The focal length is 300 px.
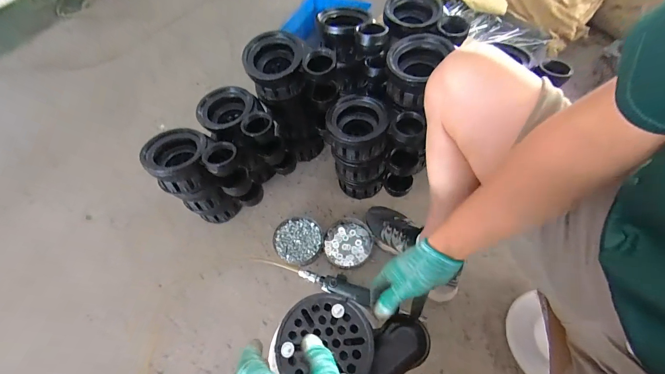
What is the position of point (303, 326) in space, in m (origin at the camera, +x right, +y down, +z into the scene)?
(-0.042, 0.202, 0.431)

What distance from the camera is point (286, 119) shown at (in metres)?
0.813

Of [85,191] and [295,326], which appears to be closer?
[295,326]

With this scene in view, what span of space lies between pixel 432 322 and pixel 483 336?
0.112 metres

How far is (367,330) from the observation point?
1.371 feet

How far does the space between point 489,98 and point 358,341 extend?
402mm

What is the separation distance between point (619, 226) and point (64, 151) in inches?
54.92

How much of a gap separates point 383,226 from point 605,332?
460 mm

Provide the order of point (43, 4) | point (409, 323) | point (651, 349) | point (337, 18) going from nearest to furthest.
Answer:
1. point (651, 349)
2. point (409, 323)
3. point (337, 18)
4. point (43, 4)

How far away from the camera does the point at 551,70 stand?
69.2 centimetres

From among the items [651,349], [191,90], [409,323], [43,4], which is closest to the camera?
[651,349]

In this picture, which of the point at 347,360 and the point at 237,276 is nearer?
the point at 347,360

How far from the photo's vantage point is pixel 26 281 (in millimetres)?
868

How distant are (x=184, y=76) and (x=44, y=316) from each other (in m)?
0.916

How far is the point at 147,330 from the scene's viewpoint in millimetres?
732

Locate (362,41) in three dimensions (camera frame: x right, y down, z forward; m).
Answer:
(0.065, -0.320, 0.656)

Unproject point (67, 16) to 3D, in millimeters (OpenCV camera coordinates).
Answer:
(-1296, -835, 1460)

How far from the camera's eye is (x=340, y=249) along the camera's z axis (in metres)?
0.797

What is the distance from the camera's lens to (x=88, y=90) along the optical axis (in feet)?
3.370

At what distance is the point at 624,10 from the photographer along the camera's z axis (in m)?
1.046

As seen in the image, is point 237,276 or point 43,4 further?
point 43,4

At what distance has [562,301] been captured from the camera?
0.403 m

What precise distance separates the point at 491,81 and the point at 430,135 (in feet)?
0.388
